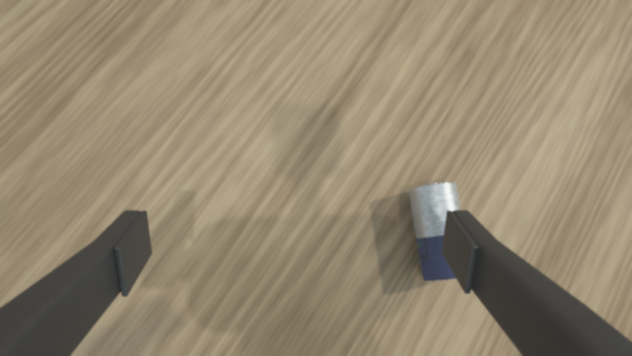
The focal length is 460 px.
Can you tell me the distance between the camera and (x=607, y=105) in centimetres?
31.3

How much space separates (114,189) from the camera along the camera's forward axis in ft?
0.755

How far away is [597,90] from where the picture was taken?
0.313 m

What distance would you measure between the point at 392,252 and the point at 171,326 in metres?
0.122

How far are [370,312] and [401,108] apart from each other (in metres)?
0.120

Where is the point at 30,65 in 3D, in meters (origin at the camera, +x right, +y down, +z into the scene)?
(-0.144, -0.056, 0.232)

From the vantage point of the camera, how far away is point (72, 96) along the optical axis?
234mm

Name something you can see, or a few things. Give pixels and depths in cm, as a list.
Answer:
- battery (432,226): 24.2 cm

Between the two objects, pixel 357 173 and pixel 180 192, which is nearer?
pixel 180 192

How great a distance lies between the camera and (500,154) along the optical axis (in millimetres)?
286

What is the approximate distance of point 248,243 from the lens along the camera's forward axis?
24.0 centimetres

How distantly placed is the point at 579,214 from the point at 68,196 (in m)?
0.295

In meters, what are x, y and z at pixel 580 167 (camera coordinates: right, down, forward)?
(0.171, -0.007, 0.298)

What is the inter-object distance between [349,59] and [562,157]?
0.152m

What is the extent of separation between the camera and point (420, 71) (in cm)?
28.4

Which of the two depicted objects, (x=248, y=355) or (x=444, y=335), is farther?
(x=444, y=335)

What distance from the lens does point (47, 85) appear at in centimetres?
23.2

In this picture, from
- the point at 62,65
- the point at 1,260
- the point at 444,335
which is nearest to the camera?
the point at 1,260
